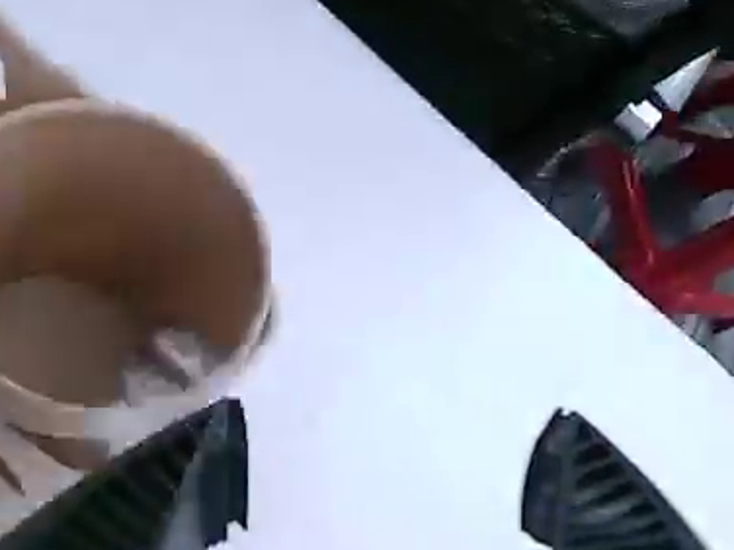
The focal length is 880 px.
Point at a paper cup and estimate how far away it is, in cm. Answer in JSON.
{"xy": [82, 233], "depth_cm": 31.5}
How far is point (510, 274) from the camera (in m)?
0.460
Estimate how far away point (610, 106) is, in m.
0.693
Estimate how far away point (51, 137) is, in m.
0.251
